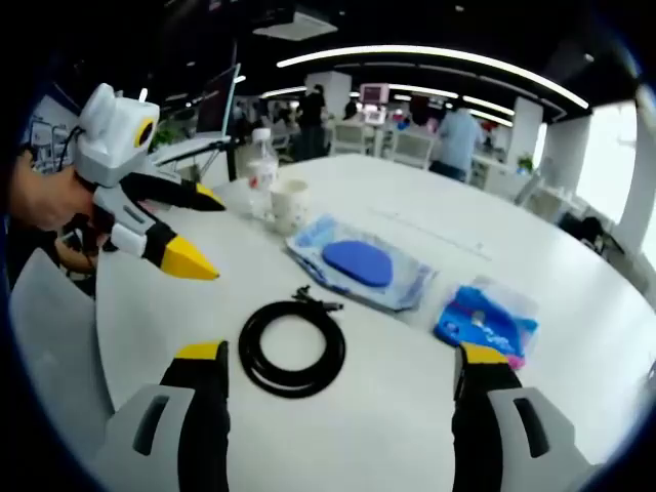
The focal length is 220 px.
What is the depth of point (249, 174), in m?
0.372
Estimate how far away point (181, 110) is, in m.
3.444
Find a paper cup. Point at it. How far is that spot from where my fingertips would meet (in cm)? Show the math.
Where the fingertips would meet: pixel (355, 338), depth ≈ 12.8 cm
Paper cup: pixel (297, 197), depth ≈ 33.0 cm
Forward = object depth - fingertip depth = 33.0 - 12.8 = 20.2 cm
Right of the fingertips ≈ -7.4 cm
Down from the fingertips ≈ -13.7 cm
Total distance = √(forward² + right² + down²) = √(20.2² + (-7.4)² + (-13.7)²) = 25.5 cm
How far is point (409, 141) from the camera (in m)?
2.211
